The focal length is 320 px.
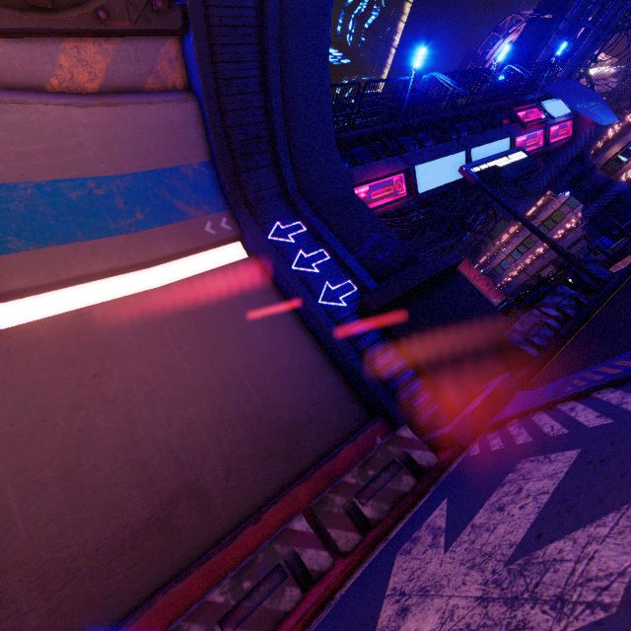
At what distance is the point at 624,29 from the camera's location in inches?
1072

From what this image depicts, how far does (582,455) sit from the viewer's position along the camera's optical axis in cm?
339

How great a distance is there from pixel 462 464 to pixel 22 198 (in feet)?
36.6

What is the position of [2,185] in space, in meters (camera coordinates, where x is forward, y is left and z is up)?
(7.23, 7.17, 2.97)

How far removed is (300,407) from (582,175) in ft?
109

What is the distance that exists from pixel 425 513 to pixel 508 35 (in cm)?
4996

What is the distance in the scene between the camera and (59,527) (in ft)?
18.2

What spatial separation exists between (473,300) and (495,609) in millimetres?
9188

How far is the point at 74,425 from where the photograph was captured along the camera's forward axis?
6.46 m

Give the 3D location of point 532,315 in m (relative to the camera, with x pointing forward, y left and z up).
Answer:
(9.54, -6.57, -0.01)

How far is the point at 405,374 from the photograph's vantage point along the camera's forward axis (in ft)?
28.7

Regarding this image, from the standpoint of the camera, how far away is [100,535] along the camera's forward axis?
565 cm

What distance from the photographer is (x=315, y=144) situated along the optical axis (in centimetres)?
1189

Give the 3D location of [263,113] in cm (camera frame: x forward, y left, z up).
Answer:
(1007, 165, 644)

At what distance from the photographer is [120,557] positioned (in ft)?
18.3

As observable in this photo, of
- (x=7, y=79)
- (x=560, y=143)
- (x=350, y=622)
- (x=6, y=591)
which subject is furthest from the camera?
(x=560, y=143)

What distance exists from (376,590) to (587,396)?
3.94 metres

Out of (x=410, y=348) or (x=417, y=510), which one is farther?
(x=410, y=348)

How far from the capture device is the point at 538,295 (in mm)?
16125

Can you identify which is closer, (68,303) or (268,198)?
(68,303)

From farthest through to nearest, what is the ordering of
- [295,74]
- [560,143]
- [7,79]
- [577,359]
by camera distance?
[560,143] > [295,74] > [7,79] > [577,359]

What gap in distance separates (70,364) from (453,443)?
8417mm

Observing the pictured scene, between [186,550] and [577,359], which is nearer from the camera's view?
[186,550]
